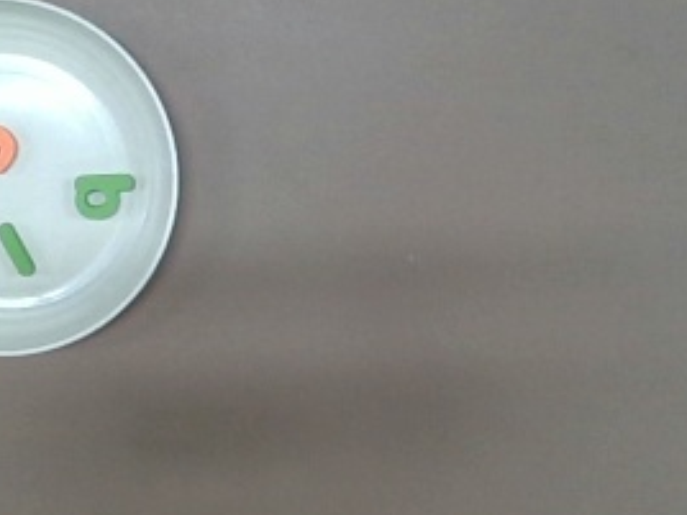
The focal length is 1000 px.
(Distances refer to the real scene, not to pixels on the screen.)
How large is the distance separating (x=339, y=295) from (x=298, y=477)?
112mm

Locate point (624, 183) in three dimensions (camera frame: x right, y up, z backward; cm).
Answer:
(15.8, 4.3, -58.7)

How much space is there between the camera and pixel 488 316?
591mm

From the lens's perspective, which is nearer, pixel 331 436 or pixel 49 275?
pixel 49 275

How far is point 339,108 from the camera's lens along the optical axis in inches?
22.10

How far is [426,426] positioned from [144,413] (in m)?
0.166

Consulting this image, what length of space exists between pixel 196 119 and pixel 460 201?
6.20 inches

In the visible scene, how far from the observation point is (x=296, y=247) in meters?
0.572

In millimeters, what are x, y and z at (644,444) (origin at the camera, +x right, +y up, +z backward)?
(176, -110, -614)

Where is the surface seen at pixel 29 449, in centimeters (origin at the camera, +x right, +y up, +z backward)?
(-18.7, -11.4, -57.4)

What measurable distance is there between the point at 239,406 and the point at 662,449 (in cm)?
25.2

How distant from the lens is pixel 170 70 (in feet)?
1.795

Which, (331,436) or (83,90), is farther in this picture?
(331,436)

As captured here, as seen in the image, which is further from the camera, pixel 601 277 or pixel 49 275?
pixel 601 277

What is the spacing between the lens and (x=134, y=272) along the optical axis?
545mm

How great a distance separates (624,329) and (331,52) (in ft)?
0.768

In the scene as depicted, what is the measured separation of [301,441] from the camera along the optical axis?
59.0 centimetres

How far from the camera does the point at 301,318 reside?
1.899 ft

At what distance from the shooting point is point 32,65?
0.534 m

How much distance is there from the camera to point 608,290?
0.596m
